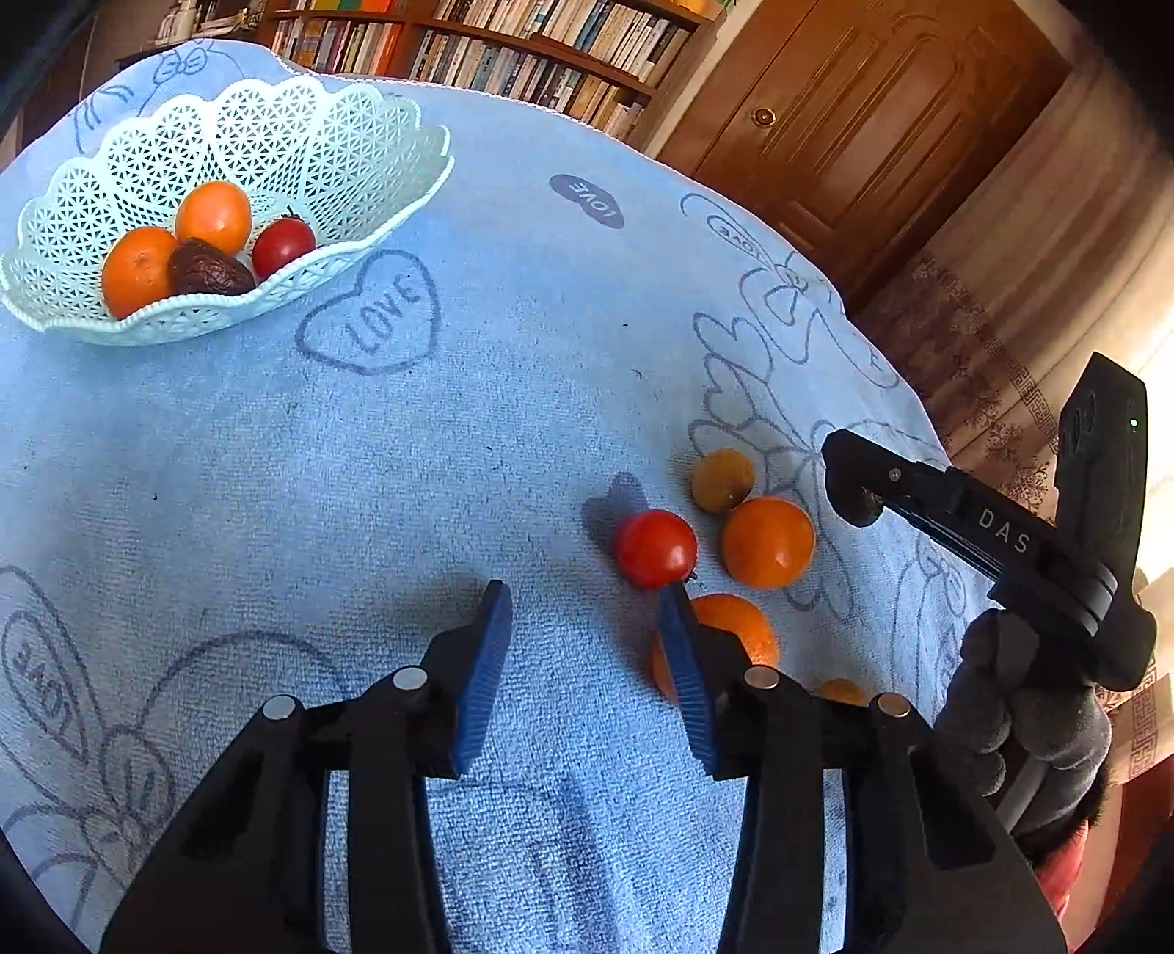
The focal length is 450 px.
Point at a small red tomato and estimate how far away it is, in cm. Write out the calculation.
Location: (654, 544)
Endpoints: (616, 558), (695, 538)
Span in pixels = √((695 - 616)² + (558 - 538)²) = 81 px
Actual span ≈ 2.7 cm
Distance from the camera = focal length × actual span / span in pixels = 450 × 2.7 / 81 = 15.0 cm
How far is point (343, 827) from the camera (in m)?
0.08
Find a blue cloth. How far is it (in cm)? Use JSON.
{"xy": [234, 518], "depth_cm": 10.1}
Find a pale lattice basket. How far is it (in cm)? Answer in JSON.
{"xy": [352, 160], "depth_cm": 17.3}
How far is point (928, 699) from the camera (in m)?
0.19
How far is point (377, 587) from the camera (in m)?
0.11
